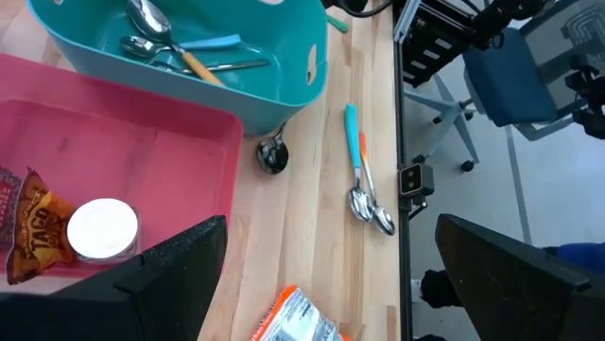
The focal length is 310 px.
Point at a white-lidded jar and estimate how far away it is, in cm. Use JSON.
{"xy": [104, 225], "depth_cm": 22.0}
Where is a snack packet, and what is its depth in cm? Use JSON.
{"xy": [9, 180], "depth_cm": 25.4}
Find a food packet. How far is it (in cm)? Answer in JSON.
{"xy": [295, 322], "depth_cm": 33.1}
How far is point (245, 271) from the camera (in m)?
0.361
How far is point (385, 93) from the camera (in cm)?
55.7
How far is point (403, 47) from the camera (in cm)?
75.7
